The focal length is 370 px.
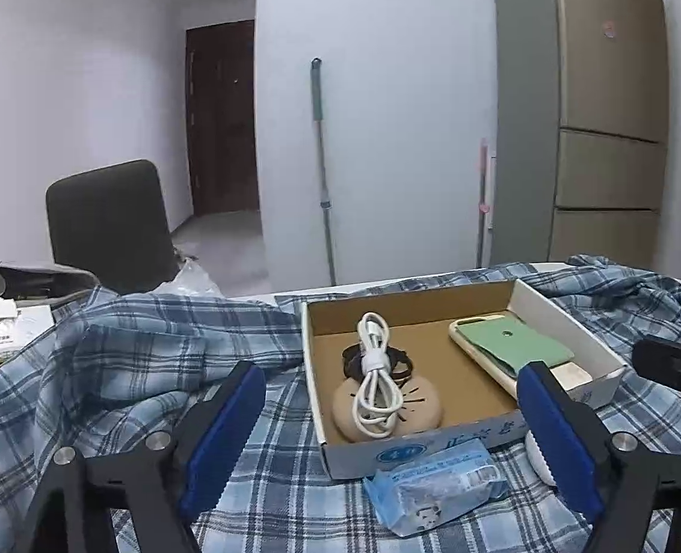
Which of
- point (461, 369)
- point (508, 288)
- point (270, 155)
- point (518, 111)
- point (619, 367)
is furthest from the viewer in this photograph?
point (270, 155)

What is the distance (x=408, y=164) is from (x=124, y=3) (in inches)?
102.65

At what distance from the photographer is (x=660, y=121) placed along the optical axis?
0.830m

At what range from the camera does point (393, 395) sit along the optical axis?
0.230 meters

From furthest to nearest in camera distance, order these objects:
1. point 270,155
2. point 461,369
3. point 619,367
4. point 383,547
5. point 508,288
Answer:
point 270,155 > point 508,288 > point 461,369 > point 619,367 > point 383,547

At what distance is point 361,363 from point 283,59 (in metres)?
1.273

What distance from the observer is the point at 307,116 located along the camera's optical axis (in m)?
1.281

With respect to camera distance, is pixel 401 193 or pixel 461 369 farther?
pixel 401 193

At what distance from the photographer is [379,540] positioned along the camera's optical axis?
0.563 feet

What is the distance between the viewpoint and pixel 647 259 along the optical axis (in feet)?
3.440

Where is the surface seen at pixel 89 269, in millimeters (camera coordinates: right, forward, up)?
(-674, 822, 12)

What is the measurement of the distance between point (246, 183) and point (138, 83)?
1.702m

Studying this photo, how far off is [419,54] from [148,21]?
268.9 centimetres

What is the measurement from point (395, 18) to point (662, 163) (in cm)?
113.8

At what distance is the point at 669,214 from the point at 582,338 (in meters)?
1.440

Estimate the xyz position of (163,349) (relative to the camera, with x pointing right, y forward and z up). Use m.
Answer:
(-0.148, 0.279, -0.060)

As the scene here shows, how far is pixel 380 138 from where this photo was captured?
1.325m

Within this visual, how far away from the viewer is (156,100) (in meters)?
2.822

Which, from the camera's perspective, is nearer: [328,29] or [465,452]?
[465,452]

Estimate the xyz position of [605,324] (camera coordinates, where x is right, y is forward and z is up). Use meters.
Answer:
(0.308, 0.351, -0.060)

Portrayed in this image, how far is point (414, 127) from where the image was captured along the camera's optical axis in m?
1.314

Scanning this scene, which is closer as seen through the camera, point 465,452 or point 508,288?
point 465,452

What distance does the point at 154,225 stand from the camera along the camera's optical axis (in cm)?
94.1
